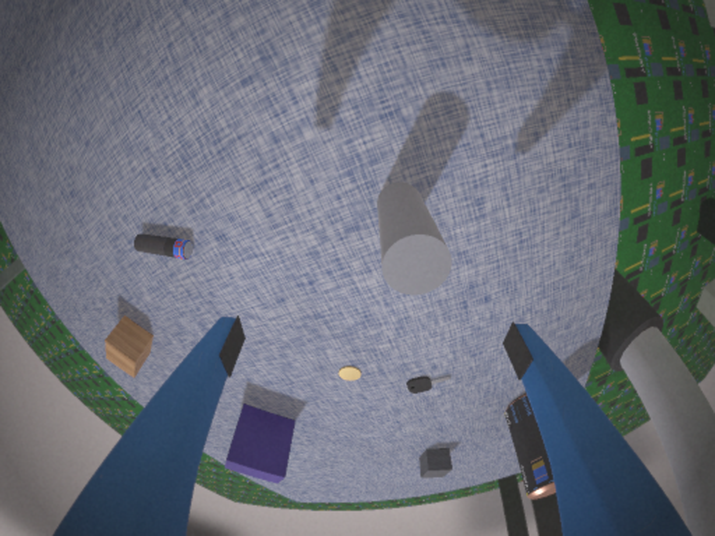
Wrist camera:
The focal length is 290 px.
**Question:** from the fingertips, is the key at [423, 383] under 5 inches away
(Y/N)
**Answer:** N

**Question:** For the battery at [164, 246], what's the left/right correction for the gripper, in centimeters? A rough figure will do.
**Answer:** Probably 15 centimeters to the left.

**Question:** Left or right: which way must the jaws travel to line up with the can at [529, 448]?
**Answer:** The can at [529, 448]? right.

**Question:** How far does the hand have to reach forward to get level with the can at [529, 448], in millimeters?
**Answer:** About 15 millimeters along the axis.

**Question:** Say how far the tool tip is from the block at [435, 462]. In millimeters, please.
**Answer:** Distance is 354 millimeters.

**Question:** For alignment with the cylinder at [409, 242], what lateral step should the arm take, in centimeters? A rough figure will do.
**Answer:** Should be 1 centimeter to the right.

